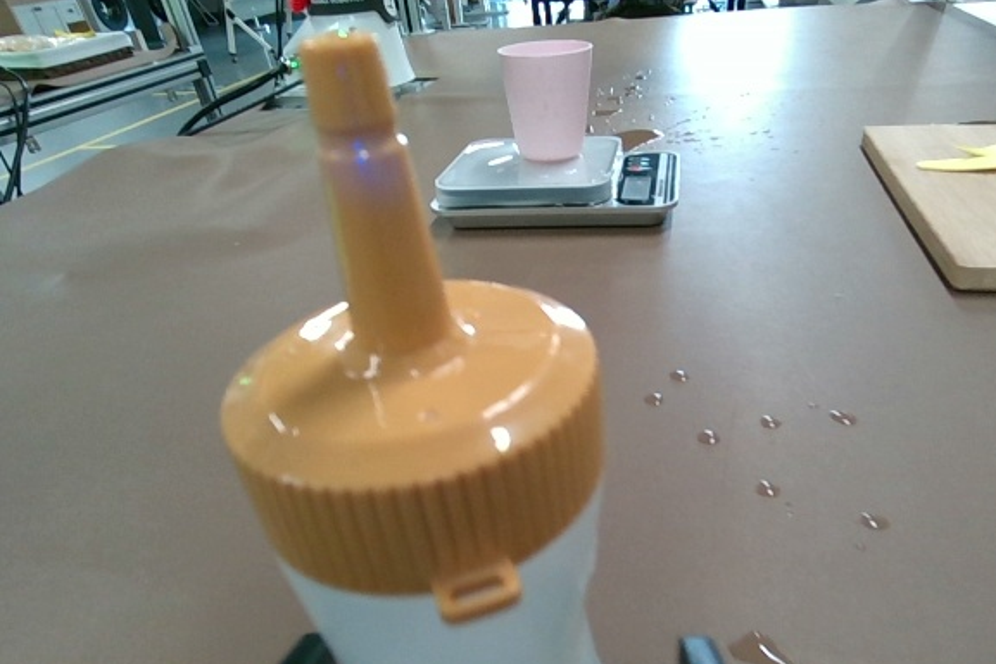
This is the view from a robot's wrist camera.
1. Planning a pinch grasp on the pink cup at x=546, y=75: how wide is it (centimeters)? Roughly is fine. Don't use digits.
seven centimetres
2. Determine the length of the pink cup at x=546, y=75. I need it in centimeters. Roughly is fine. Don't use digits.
ten centimetres
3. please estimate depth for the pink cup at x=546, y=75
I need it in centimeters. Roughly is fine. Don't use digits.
fifty-two centimetres
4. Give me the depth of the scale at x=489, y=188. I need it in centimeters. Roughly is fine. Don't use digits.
fifty-four centimetres
